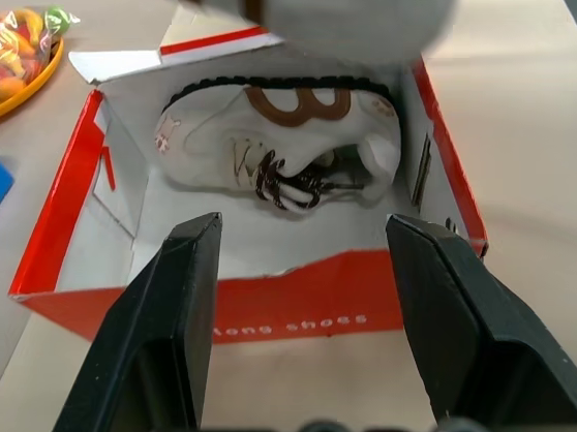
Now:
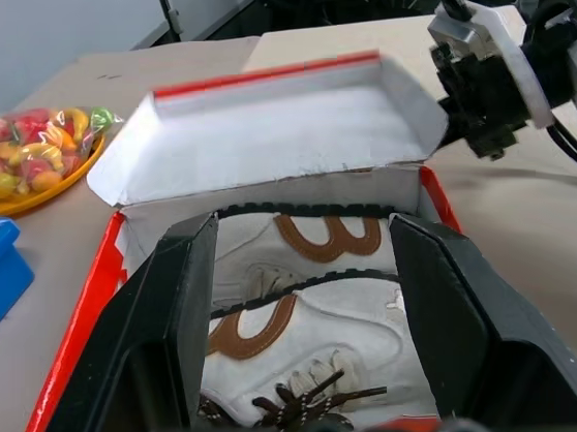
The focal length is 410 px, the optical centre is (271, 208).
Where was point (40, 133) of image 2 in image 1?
out of view
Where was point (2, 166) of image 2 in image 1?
out of view
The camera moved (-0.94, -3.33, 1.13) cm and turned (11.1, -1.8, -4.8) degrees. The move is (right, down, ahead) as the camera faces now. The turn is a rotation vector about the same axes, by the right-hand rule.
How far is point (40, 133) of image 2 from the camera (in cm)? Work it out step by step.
Match in image 1: out of view, so can't triangulate
Estimated depth ≈ 43.5 cm
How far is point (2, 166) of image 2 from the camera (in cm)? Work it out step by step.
Match in image 1: out of view, so can't triangulate
Estimated depth ≈ 42.4 cm
